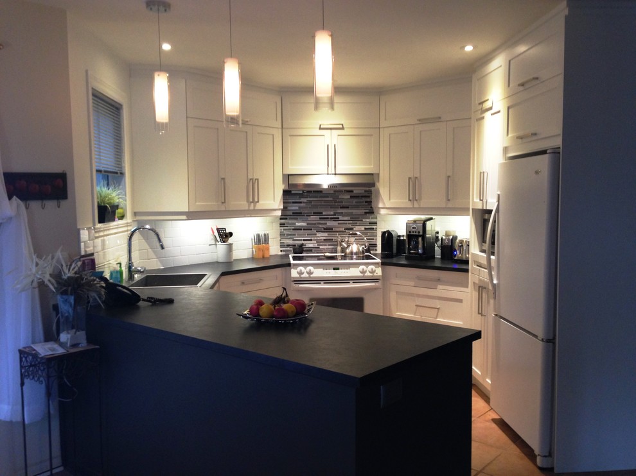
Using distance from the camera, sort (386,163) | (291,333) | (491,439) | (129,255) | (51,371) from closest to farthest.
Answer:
1. (291,333)
2. (51,371)
3. (491,439)
4. (129,255)
5. (386,163)

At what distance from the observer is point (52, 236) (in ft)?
9.61

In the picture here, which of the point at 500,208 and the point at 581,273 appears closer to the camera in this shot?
the point at 581,273

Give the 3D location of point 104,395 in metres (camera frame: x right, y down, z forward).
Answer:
(-1.09, 0.81, 2.70)

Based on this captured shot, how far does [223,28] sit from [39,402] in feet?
7.79

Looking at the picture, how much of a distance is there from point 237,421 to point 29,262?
57.7 inches

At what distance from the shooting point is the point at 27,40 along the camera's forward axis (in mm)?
2801

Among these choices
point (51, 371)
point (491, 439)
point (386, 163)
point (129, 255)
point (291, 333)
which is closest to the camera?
point (291, 333)

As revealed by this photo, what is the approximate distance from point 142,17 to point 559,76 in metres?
2.34

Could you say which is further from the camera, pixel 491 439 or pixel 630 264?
pixel 491 439

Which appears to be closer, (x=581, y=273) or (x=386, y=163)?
(x=581, y=273)

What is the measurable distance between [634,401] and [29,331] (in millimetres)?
3260

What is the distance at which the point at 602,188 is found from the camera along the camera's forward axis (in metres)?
2.83

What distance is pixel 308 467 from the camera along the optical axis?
1814 mm

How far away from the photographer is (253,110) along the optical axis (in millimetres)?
4719

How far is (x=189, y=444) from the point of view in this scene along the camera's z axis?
223 centimetres

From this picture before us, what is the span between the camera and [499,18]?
3113 millimetres

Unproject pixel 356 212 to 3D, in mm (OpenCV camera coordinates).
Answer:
(395, -262, 5465)

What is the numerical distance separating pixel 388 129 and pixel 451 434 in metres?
3.37

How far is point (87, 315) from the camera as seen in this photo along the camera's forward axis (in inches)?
107

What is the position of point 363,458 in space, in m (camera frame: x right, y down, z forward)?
(0.15, 0.71, 1.71)

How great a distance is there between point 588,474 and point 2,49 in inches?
152

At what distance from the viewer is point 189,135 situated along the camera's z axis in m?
4.30
